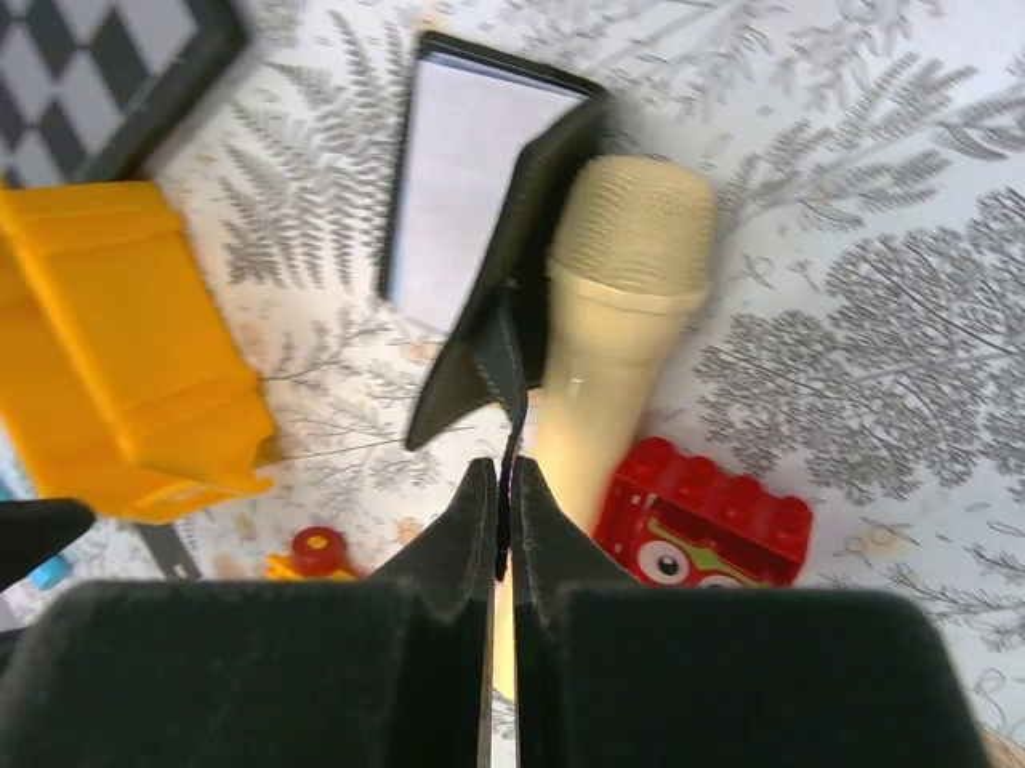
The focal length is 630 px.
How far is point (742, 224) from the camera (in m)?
0.195
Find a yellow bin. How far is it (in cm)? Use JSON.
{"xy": [136, 416], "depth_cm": 27.6}
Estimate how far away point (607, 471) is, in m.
0.217
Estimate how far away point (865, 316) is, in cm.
18.7
